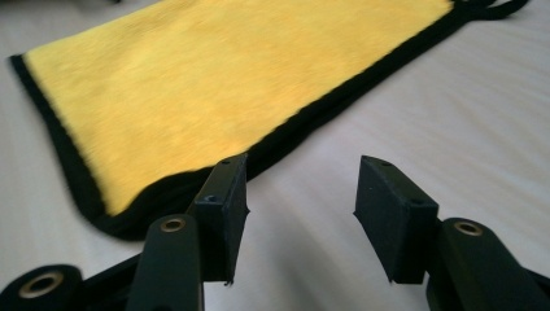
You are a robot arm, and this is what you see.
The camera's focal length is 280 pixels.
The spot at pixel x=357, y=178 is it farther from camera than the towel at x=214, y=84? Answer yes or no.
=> No
